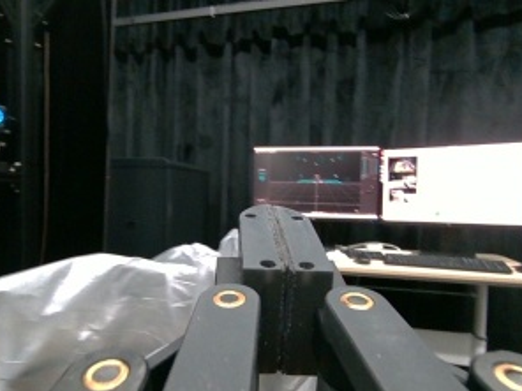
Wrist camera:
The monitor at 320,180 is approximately 0.34 m in width.
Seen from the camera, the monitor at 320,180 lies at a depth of 1.85 m.
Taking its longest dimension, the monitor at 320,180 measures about 0.60 m.
